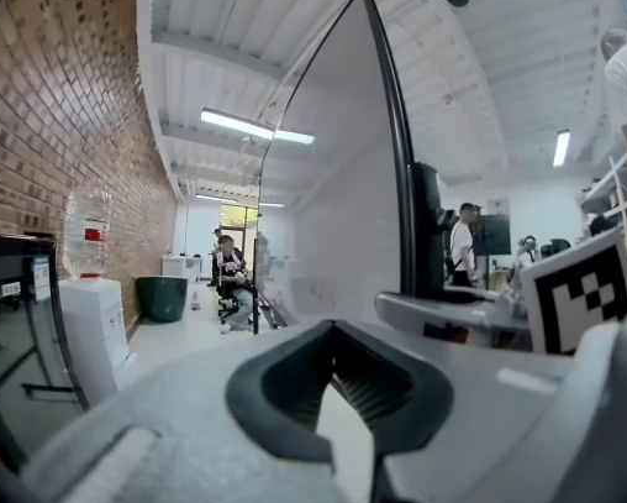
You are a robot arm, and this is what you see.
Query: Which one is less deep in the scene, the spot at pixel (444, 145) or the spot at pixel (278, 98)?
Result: the spot at pixel (278, 98)
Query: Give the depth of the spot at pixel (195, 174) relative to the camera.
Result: 3.2 m
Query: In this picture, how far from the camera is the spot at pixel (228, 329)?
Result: 2.1 m
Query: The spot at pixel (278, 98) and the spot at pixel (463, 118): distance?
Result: 2.3 m
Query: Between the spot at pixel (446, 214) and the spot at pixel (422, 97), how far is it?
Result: 2.3 m
